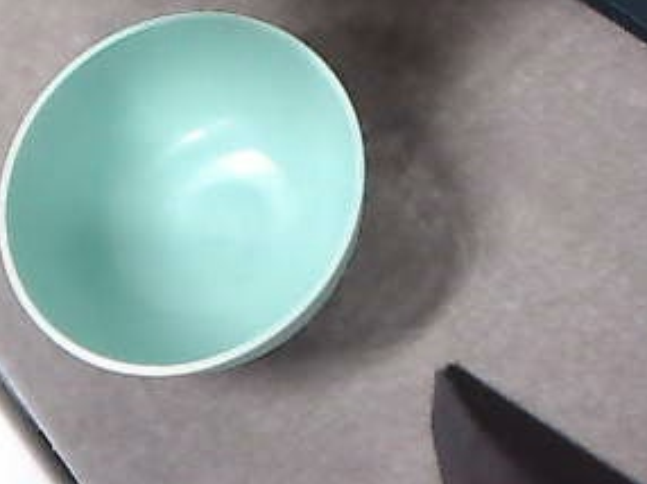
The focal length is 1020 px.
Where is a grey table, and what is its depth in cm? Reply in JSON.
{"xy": [614, 229], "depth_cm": 32.4}
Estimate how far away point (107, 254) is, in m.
0.362
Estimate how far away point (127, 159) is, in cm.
37.1
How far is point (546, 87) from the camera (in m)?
0.349
